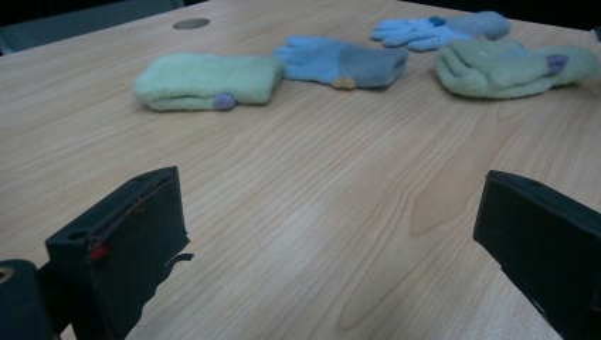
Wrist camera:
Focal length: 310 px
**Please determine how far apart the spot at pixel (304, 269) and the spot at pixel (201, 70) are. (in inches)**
The distance is about 7.5 in.

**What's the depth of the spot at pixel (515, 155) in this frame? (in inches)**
The spot at pixel (515, 155) sits about 7.5 in away.

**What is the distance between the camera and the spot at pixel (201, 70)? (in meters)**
Its depth is about 0.253 m.

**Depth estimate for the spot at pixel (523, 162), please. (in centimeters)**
Roughly 18.4 cm.

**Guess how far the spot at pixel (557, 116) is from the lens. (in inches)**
It's 8.6 in away.

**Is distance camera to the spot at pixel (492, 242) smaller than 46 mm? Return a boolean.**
false

